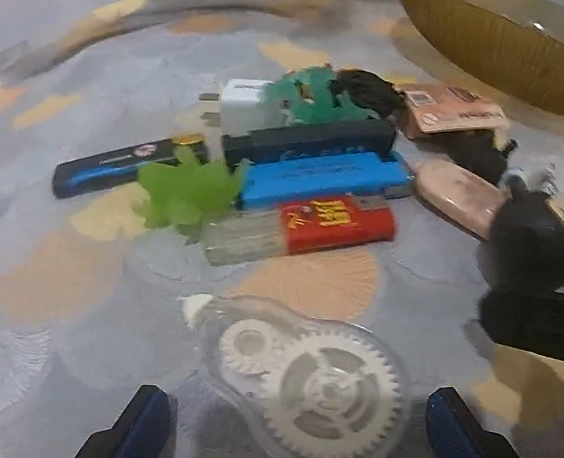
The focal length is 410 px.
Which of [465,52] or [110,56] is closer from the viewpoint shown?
[465,52]

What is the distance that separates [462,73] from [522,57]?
9.2cm

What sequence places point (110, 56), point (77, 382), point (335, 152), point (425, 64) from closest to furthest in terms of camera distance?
point (77, 382) → point (335, 152) → point (110, 56) → point (425, 64)

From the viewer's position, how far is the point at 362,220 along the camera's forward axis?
160 millimetres

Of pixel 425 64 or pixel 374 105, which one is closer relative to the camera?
pixel 374 105

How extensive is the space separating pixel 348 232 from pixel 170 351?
81mm

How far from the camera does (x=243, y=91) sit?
203mm

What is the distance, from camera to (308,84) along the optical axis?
185 millimetres

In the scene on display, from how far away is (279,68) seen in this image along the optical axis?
270mm

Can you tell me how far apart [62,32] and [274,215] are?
0.934ft

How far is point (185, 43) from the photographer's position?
0.927ft

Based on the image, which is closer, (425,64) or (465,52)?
(465,52)

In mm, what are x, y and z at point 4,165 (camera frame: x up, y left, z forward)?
(46, 174, 210)

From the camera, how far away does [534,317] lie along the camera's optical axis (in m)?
0.094

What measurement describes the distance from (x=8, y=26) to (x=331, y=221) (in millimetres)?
422

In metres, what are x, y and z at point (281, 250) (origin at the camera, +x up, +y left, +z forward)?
(-0.008, 0.000, 0.158)

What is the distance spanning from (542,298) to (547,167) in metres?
0.157

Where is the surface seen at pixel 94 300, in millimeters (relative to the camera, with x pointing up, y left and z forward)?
(-26, 72, 143)

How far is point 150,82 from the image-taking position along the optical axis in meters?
0.250

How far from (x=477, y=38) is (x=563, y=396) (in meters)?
0.213

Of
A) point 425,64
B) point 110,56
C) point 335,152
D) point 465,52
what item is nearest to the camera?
point 335,152

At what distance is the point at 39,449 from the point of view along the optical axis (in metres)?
0.101

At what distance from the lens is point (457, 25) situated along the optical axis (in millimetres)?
224
